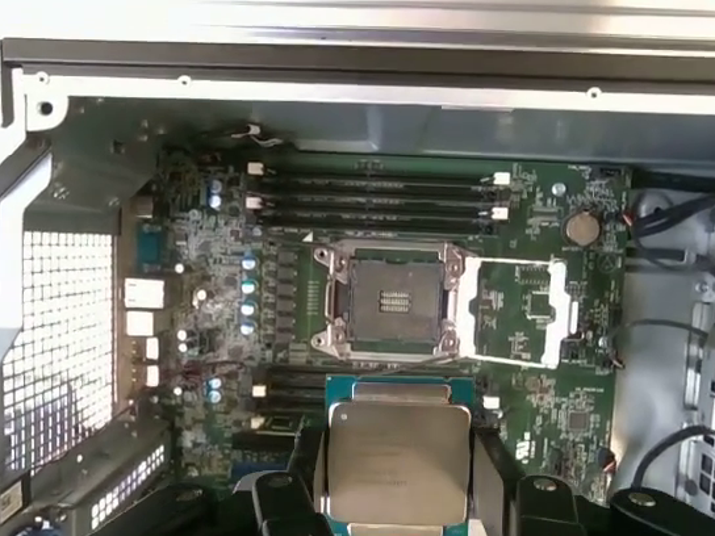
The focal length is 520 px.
Operator: From the camera, how far is the cpu seen at column 398, row 472? Roughly is fine. Say it as you would aloud.
Robot: six inches
Operator: Depth-wise, which is further back, the green board seen at column 556, row 411 or point column 3, row 150?
Robot: the green board seen at column 556, row 411
Operator: how about point column 366, row 490, is it farther than 13 inches from the camera
Yes or no?
Robot: no
Operator: How far apart are point column 657, row 227 and the cpu seen at column 398, row 472 in real space, point to point? Roughly is fine. Say it as you would aloud.
Robot: eleven inches
